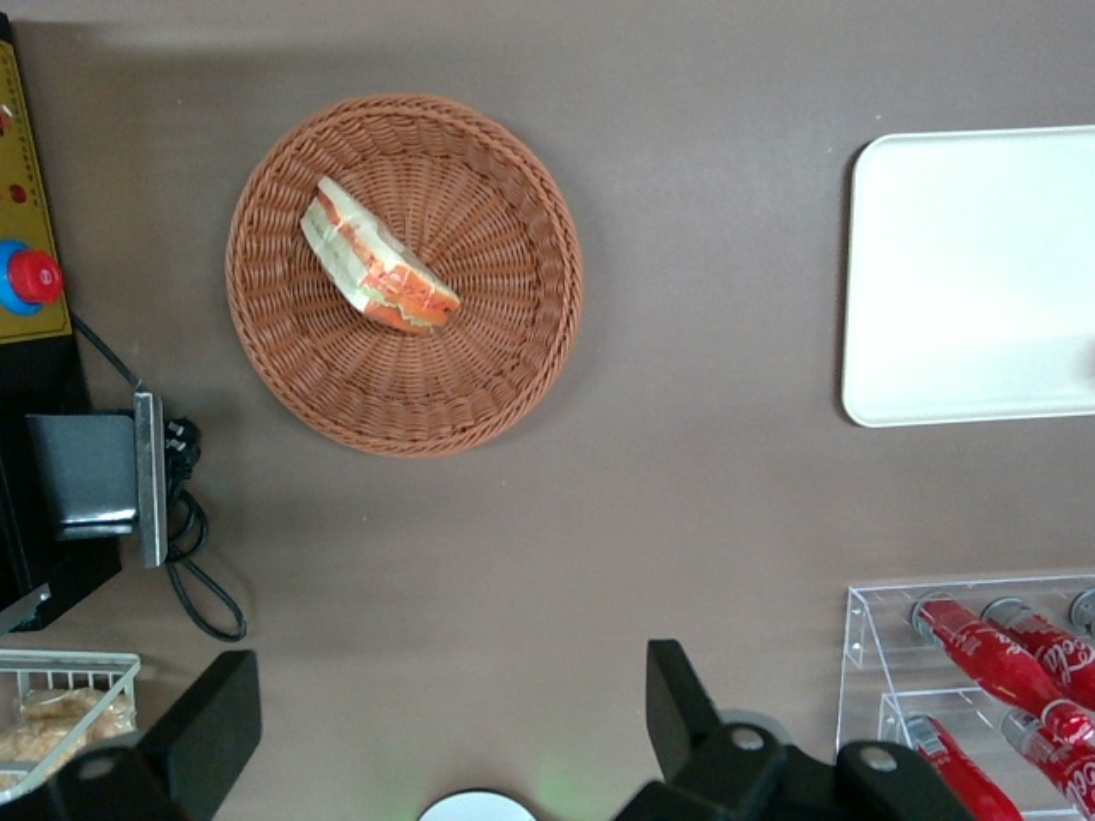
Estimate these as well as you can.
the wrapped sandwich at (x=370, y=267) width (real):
2.3 inches
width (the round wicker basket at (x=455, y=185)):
11.4 inches
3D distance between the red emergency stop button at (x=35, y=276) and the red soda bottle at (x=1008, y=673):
33.9 inches
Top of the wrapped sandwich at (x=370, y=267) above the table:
4.3 inches
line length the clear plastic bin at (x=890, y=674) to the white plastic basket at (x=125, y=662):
31.1 inches
